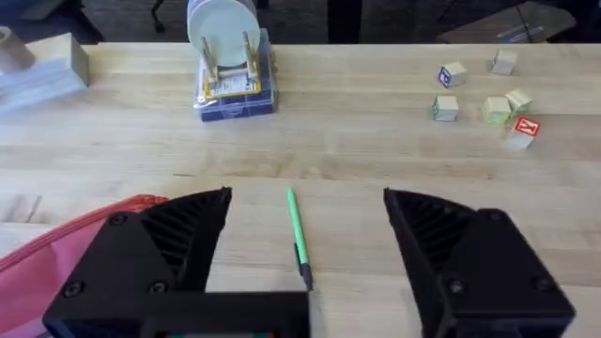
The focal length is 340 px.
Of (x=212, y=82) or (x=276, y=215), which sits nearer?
(x=276, y=215)

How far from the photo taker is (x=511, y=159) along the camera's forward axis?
0.52m

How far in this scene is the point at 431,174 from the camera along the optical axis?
0.51 meters

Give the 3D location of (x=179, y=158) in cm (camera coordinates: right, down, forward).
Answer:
(-20.1, -0.9, 55.3)

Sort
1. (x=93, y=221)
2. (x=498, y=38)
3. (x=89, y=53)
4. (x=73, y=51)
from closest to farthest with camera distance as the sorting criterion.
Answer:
(x=93, y=221) → (x=73, y=51) → (x=89, y=53) → (x=498, y=38)

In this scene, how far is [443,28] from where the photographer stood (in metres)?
2.12

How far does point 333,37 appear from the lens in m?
1.61

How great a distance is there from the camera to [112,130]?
1.950 ft

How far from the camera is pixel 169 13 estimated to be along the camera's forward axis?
2396mm

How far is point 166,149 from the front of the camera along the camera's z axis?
564 mm

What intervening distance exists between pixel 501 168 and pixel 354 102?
0.25 meters

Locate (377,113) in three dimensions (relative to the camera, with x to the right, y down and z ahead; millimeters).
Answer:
(124, -86, 582)

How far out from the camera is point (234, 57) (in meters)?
0.59

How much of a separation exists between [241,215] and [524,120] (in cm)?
44.2

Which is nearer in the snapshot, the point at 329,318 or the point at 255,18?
the point at 329,318

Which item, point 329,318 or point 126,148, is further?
point 126,148

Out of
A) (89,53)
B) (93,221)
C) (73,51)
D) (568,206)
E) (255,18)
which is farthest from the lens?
(89,53)

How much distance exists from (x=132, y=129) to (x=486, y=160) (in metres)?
0.58

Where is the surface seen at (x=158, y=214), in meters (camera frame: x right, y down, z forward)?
(-0.062, 0.022, 0.146)

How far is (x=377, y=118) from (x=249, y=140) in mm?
217

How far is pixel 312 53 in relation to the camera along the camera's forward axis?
678mm

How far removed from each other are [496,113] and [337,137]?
248 mm

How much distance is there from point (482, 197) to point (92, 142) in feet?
2.04
